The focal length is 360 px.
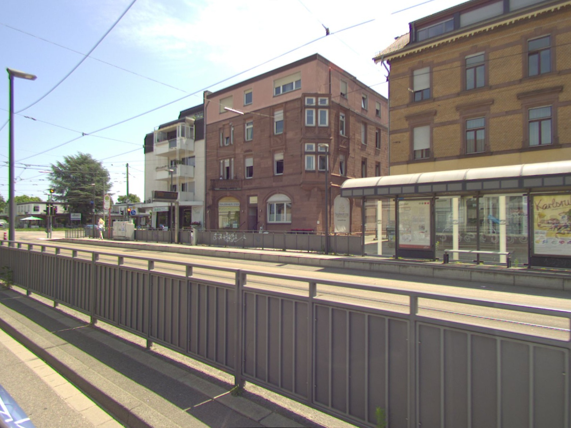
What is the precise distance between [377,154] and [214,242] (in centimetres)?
2191

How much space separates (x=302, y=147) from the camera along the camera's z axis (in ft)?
90.6

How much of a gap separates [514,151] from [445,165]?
3.50 m

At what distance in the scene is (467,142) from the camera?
70.8 ft

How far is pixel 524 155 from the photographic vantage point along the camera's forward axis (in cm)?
1934

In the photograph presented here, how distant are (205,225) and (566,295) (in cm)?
3160

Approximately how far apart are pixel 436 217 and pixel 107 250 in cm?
1952

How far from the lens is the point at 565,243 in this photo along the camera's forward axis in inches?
411

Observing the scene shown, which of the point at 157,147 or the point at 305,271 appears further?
the point at 157,147

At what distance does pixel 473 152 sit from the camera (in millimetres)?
21489

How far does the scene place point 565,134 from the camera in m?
18.3

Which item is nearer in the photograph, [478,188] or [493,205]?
[478,188]

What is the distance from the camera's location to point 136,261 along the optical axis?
51.8 ft

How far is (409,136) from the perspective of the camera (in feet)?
76.3

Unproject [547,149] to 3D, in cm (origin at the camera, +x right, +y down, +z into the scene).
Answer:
(1344, -322, 1866)

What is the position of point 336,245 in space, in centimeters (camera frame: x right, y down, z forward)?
(215, 129, 1526)

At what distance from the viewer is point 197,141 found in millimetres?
37501

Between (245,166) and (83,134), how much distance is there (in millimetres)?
18034

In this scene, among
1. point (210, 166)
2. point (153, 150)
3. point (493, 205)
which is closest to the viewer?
point (493, 205)

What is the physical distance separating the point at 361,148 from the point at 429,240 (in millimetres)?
21947

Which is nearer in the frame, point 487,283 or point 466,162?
point 487,283

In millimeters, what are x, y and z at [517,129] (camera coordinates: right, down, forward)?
(12491, -4443, 19566)

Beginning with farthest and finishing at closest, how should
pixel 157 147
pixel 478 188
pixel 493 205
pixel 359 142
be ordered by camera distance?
pixel 157 147 → pixel 359 142 → pixel 493 205 → pixel 478 188
